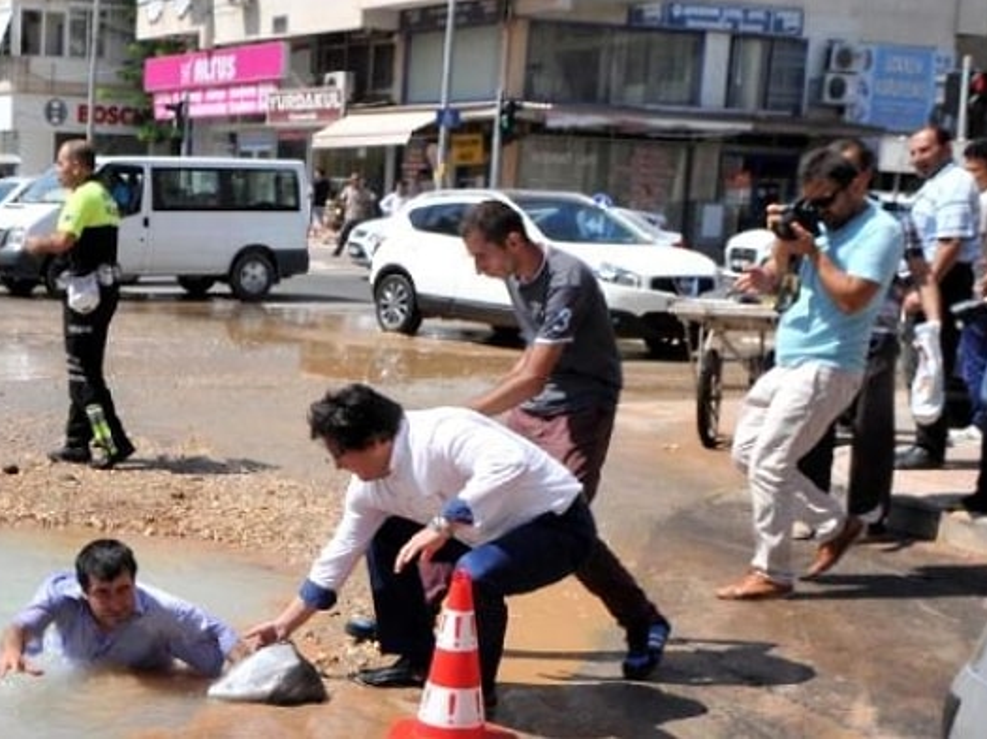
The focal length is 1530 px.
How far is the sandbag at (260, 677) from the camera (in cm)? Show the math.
Endpoints: (207, 690), (326, 690)
Real size ≈ 37.8 cm
Apparent size = 326 - 207 = 119 px
Distance from the camera = focal length × real size / apparent size = 1530 × 37.8 / 119 = 486.0 cm
